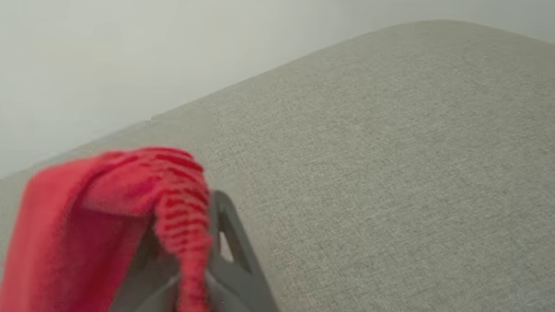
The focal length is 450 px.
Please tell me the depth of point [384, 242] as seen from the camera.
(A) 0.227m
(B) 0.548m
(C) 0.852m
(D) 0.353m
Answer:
(A) 0.227m
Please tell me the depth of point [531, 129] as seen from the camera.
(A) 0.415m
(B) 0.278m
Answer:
(B) 0.278m
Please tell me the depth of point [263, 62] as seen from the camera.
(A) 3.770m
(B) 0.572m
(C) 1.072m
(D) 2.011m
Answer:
(B) 0.572m
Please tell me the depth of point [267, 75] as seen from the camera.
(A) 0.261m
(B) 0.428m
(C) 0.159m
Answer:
(B) 0.428m
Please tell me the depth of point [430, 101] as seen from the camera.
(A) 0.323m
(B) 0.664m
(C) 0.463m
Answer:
(A) 0.323m
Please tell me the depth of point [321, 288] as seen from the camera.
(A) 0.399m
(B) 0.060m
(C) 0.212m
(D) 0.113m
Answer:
(C) 0.212m
